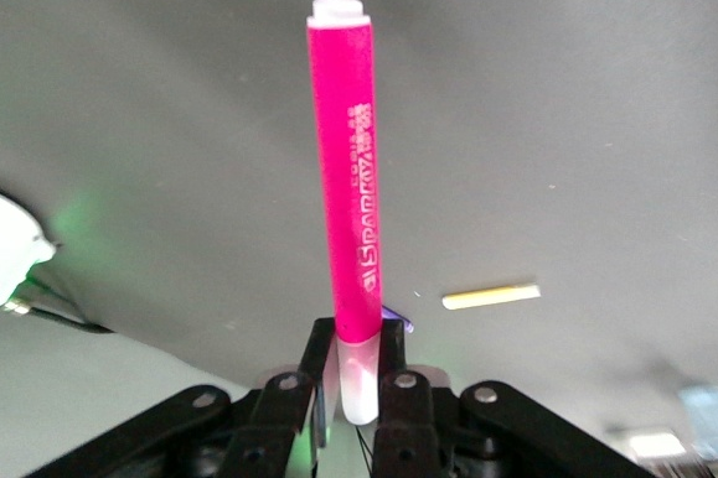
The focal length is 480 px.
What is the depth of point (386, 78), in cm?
39.9
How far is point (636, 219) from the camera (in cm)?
53.0
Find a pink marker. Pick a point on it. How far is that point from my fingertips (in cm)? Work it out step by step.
Where the fingertips would meet: at (360, 367), depth ≈ 16.4 cm
Pink marker: at (344, 206), depth ≈ 12.3 cm
Ahead = object depth - fingertip depth = 12.3 - 16.4 = -4.1 cm
Right of the fingertips ≈ -0.2 cm
Down from the fingertips ≈ -5.7 cm
Straight-line distance = sqrt(ahead^2 + right^2 + down^2) = sqrt((-4.1)^2 + (-0.2)^2 + (-5.7)^2) = 7.0 cm
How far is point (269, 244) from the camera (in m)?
0.591
